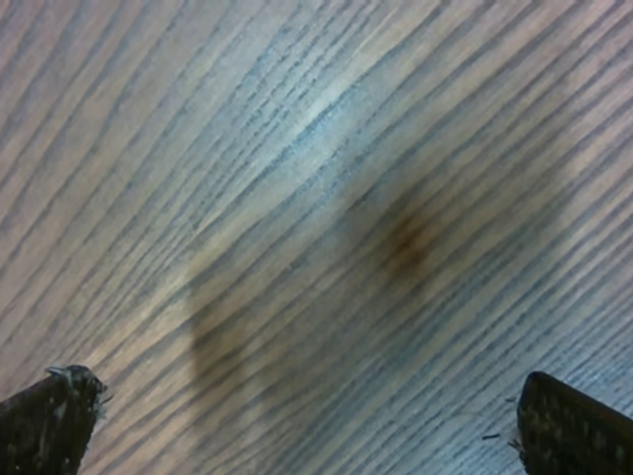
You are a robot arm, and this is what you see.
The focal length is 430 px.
the spot at pixel 173,111 range from camera: 14 centimetres
estimated 3D distance, the spot at pixel 526,338 to the spot at pixel 272,209: 9 centimetres
range to the spot at pixel 376,24: 13 centimetres
the spot at pixel 526,338 depth: 13 centimetres
